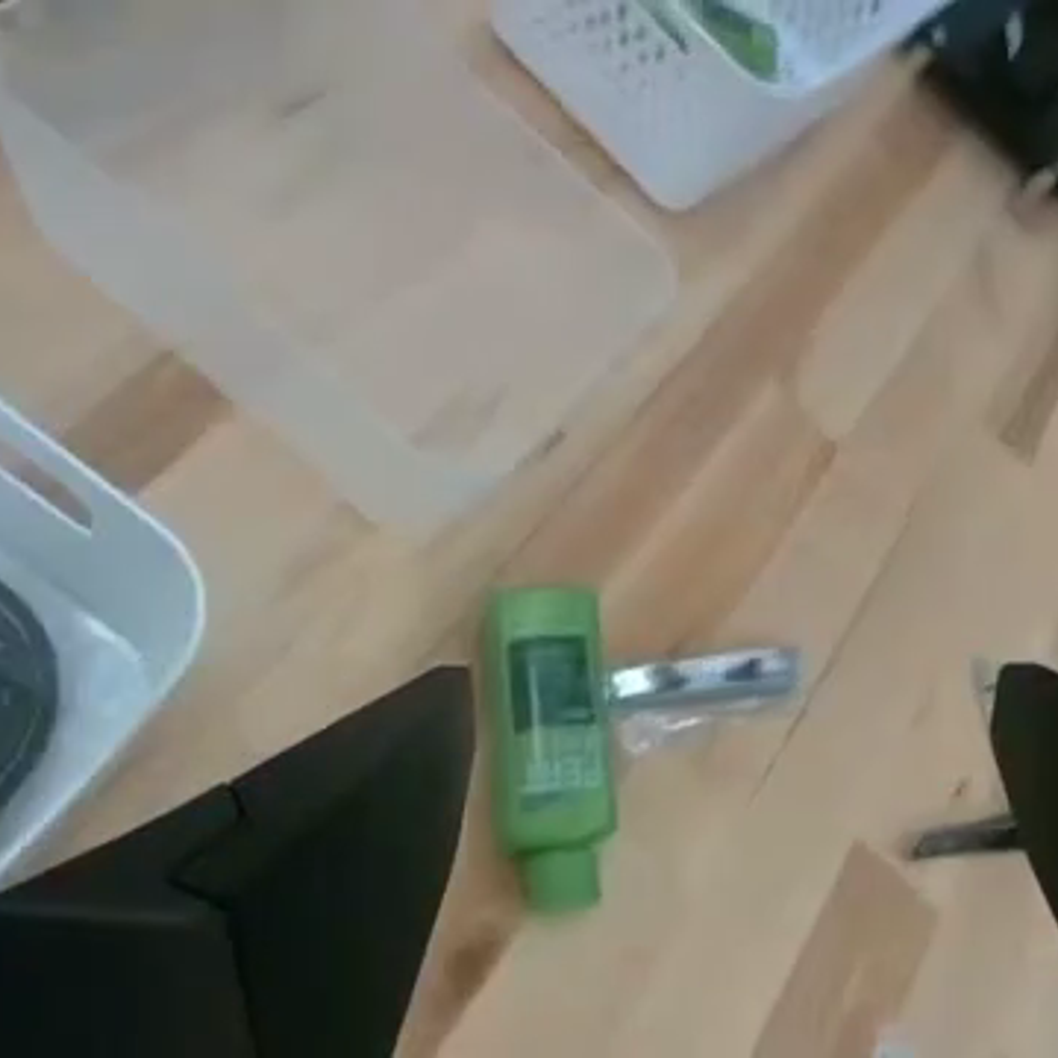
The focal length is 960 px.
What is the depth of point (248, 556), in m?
0.293
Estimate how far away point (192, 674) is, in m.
0.273
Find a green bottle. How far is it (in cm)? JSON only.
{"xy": [545, 745], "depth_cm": 28.7}
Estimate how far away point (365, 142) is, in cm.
37.3
